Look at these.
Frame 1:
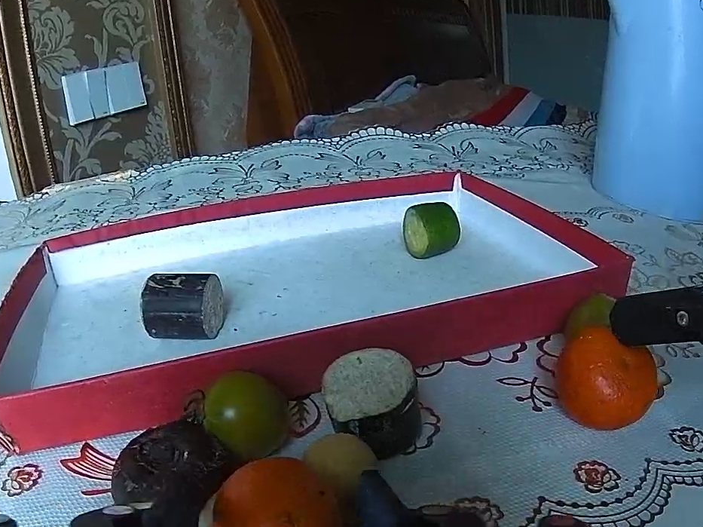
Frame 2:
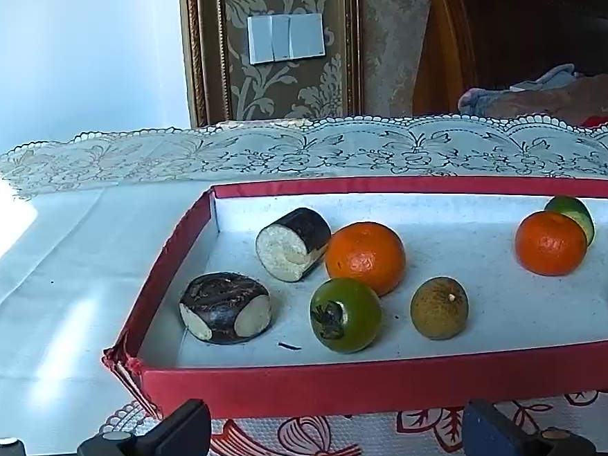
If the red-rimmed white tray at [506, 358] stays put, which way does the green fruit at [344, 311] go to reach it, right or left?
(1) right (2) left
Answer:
(1) right
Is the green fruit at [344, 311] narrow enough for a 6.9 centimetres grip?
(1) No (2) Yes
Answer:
(2) Yes
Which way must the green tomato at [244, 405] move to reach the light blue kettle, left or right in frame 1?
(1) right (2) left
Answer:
(1) right
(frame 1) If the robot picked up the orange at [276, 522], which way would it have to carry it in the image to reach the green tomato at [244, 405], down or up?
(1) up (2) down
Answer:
(1) up
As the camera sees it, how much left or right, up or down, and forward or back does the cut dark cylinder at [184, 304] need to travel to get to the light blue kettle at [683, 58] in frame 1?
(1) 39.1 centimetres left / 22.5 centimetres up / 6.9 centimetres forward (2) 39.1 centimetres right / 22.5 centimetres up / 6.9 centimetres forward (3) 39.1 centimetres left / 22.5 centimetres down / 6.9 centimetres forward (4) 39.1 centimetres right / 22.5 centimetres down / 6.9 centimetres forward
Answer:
(2) 39.1 centimetres right / 22.5 centimetres up / 6.9 centimetres forward
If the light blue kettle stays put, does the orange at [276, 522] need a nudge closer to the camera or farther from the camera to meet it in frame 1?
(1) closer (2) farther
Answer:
(2) farther
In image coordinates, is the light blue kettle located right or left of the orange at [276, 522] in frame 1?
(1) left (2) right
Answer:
(2) right
